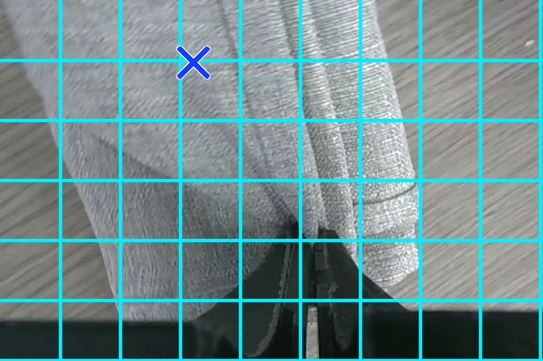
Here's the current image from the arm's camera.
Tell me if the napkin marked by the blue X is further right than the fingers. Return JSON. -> {"value": false}
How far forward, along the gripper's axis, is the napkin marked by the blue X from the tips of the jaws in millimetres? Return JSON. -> {"value_mm": 29}
